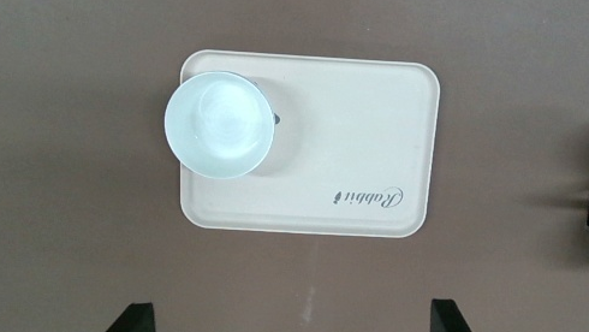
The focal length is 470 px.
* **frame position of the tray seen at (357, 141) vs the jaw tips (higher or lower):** higher
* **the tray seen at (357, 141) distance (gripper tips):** 413 millimetres
